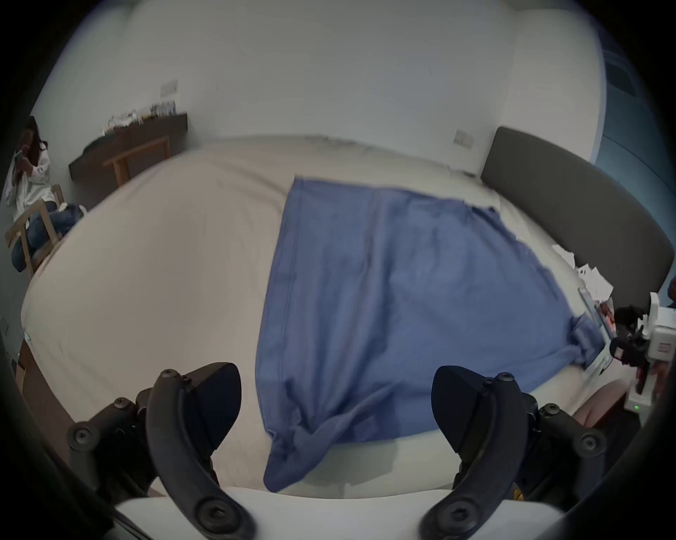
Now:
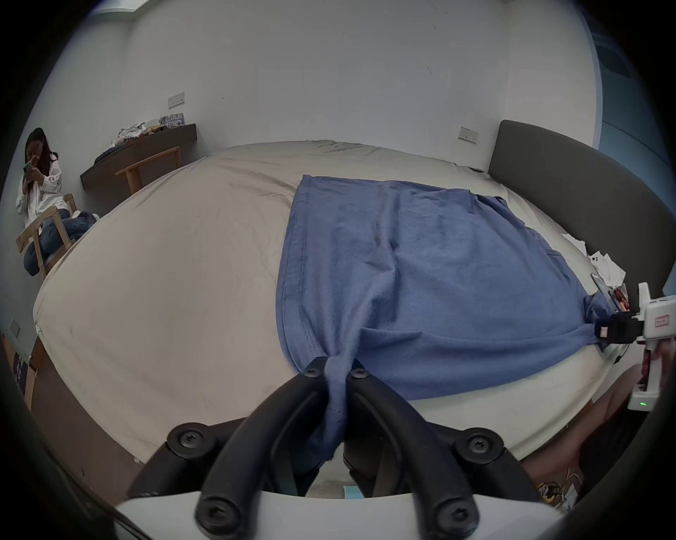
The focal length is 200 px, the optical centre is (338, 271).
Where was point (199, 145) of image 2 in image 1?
[189, 135]
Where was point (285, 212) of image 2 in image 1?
[276, 220]
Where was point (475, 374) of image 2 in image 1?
hidden
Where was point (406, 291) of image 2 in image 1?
[397, 315]
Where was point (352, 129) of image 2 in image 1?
[347, 126]
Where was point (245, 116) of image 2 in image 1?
[238, 108]
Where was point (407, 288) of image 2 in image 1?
[399, 312]
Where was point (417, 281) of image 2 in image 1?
[409, 304]
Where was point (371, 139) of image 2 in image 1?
[365, 138]
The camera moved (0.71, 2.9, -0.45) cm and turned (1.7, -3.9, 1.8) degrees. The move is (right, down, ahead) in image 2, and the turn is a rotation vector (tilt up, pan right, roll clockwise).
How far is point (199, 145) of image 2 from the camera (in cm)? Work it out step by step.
Same point in image 1: (189, 135)
Lens distortion: too large to triangulate
Depth by eye ≈ 107.3 cm
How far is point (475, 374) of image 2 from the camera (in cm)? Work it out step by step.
Same point in image 1: hidden, so can't triangulate
Depth by eye ≈ 13.6 cm
